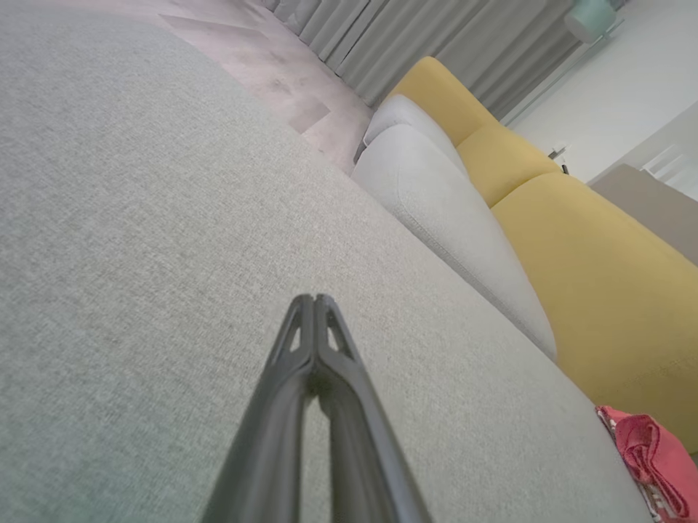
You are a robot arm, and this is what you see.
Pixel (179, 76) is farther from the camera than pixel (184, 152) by 7.6 centimeters.
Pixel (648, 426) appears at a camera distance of 47.7 centimeters.
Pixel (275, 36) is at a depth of 265.4 centimeters.
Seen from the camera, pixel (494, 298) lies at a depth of 75.8 centimeters.
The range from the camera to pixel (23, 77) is 17.5 centimeters.
